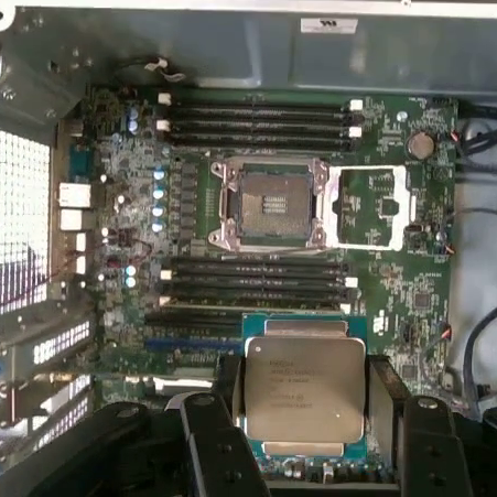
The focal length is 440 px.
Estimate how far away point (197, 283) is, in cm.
34.6
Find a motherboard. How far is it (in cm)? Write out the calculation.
Position in the image: (246, 202)
Opposite edges: (95, 246), (450, 246)
Size in pixels = 450 − 95 = 355 px
Real size ≈ 28.4 cm
Depth = focal length × real size / size in pixels = 440 × 28.4 / 355 = 35.2 cm
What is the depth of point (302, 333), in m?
0.158
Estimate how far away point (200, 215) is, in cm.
35.0
